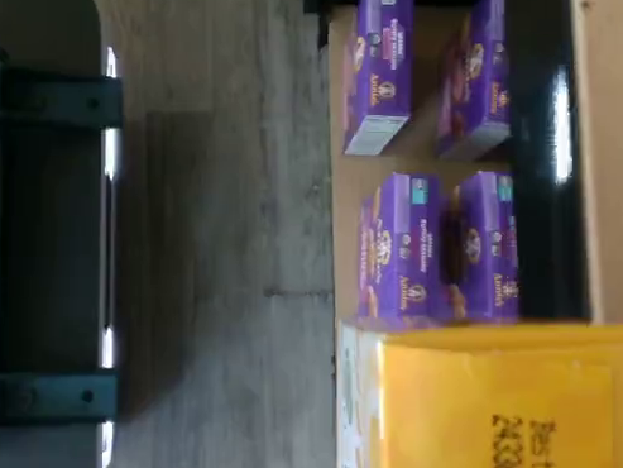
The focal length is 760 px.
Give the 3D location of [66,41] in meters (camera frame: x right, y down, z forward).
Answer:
(-0.211, -0.166, 0.658)

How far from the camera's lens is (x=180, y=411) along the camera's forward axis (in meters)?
0.960

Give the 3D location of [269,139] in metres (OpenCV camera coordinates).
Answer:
(-0.056, -0.126, 1.016)

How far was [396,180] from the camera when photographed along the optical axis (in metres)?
0.738

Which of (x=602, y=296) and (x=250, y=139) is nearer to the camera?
(x=602, y=296)

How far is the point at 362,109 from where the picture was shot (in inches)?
30.22

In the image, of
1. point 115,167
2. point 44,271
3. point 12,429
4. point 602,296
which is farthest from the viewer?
point 115,167

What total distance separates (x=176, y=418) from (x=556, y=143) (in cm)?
76.3

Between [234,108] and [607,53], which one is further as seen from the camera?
[234,108]

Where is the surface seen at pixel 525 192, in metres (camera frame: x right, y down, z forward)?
(0.090, -0.017, 0.321)

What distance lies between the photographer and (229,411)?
96.6 centimetres

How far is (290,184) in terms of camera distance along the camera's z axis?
1011mm

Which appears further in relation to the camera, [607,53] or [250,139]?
[250,139]

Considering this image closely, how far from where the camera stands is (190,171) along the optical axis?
0.999 metres

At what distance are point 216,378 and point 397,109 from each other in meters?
0.432

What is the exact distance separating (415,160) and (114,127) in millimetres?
438

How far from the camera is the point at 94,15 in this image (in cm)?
66.4

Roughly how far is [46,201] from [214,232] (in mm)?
369

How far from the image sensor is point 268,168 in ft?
3.315

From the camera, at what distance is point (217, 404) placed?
38.01 inches

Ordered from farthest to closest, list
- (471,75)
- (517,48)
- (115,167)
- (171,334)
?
(171,334) → (471,75) → (115,167) → (517,48)

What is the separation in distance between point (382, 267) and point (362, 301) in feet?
0.403

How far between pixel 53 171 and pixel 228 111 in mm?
405
